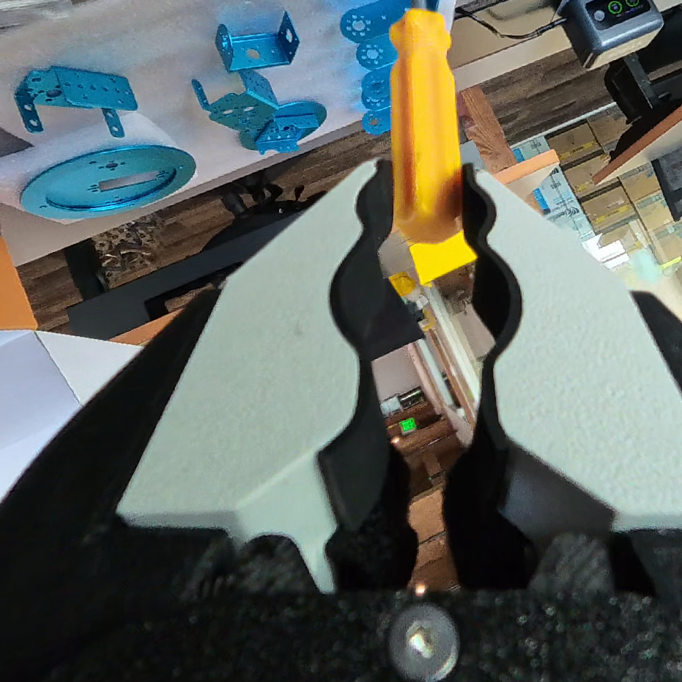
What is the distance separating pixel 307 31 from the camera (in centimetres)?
37.8

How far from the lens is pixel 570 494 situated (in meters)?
0.07

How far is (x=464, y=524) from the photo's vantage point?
149 millimetres

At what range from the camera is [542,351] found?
0.08 meters

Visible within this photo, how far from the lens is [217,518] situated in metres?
0.07
